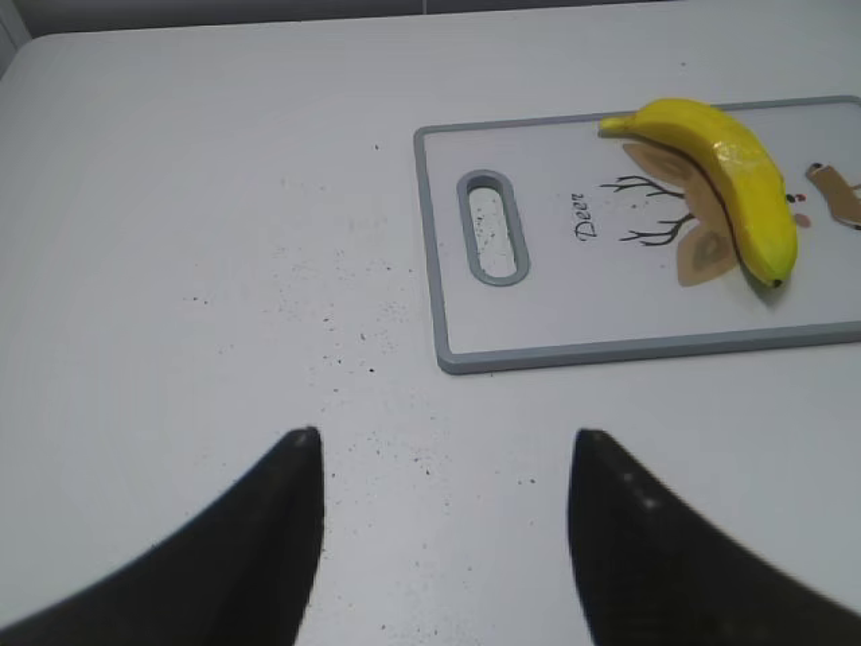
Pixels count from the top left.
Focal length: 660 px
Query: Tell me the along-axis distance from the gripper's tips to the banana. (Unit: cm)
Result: about 35.6 centimeters
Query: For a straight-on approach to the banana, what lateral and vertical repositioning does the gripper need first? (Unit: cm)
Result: right by 19.3 centimeters, then up by 1.2 centimeters
